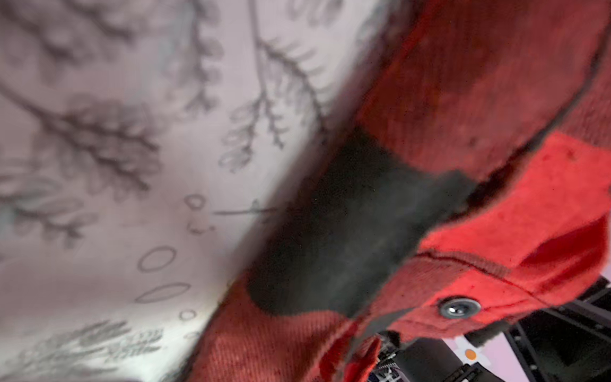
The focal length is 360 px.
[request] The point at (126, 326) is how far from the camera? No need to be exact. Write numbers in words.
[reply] Six centimetres
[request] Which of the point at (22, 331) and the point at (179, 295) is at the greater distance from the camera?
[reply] The point at (179, 295)
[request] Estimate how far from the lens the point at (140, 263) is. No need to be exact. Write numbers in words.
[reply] Five centimetres
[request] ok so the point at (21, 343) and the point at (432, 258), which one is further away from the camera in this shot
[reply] The point at (432, 258)
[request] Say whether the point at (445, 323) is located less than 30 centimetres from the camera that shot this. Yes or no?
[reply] Yes
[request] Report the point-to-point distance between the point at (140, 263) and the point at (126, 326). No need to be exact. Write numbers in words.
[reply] Two centimetres
